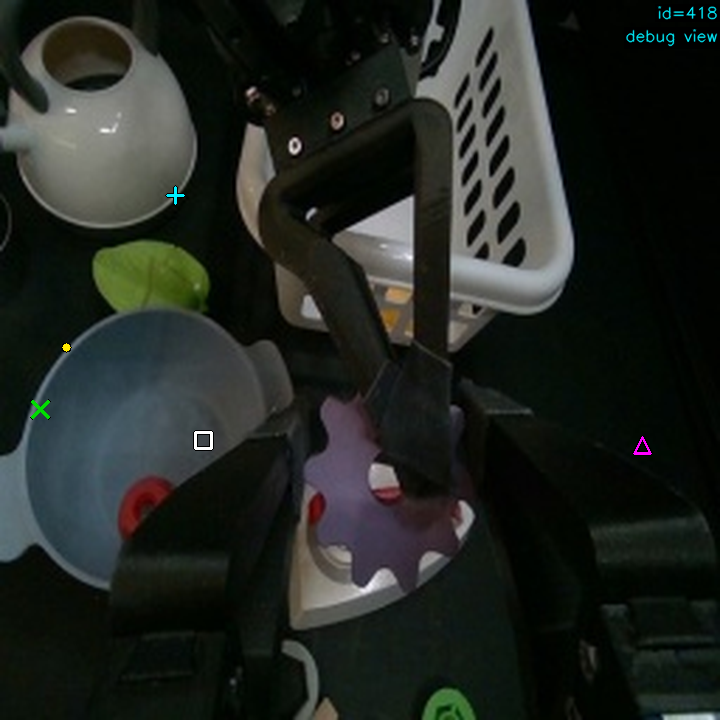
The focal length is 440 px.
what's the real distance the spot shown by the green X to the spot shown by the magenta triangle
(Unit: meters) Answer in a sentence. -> The distance of the spot shown by the green X from the spot shown by the magenta triangle is about 0.431 metres.
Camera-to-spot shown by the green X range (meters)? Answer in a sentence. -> The spot shown by the green X appears at a camera distance of 0.234 metres.
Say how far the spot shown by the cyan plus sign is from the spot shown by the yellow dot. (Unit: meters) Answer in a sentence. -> From the spot shown by the cyan plus sign to the spot shown by the yellow dot it is 0.113 metres.
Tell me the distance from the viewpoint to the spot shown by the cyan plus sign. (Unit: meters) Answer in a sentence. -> The spot shown by the cyan plus sign is at a depth of 0.337 metres.
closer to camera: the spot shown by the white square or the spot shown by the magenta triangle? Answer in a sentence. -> Weighing the spot shown by the white square against the spot shown by the magenta triangle for camera distance, the nearer is the spot shown by the white square.
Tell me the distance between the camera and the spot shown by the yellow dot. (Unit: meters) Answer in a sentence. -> Relative to the camera, the spot shown by the yellow dot sits at a depth of 0.293 metres.
